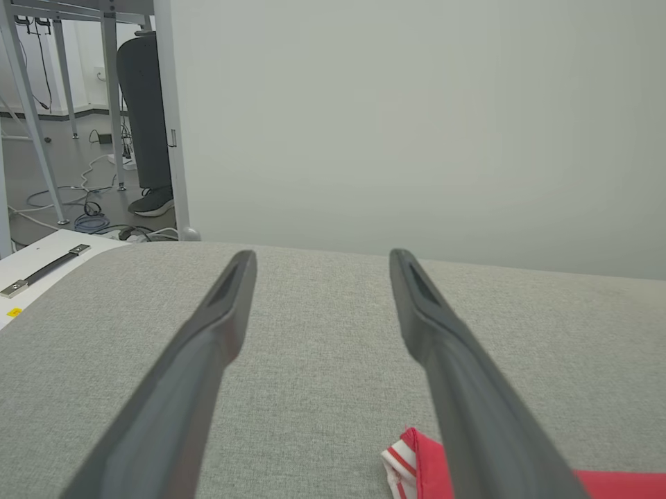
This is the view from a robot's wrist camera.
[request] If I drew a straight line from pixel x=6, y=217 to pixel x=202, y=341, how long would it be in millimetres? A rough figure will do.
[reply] Just about 1178 mm.
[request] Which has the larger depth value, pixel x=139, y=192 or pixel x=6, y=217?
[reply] It's pixel x=139, y=192.
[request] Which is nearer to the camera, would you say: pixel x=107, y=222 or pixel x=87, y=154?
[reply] It looks like pixel x=107, y=222 is nearer.
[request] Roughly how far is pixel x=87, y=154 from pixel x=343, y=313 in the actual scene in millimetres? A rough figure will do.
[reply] Just about 2214 mm.
